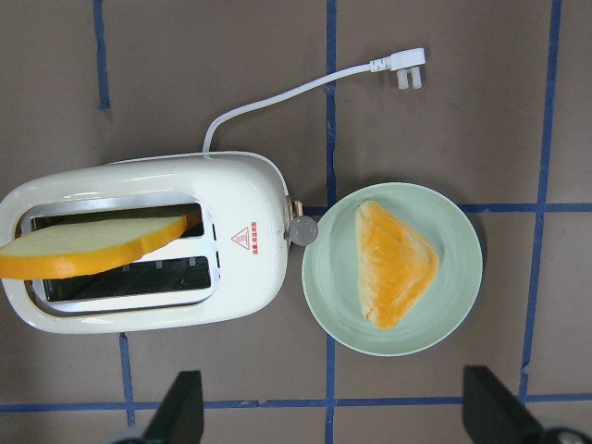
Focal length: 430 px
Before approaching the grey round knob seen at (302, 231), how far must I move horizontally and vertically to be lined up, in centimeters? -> 0.9 centimeters left, then 3.3 centimeters up.
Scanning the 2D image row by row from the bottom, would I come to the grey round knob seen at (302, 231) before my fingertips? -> No.
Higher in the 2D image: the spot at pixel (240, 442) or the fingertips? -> The fingertips.
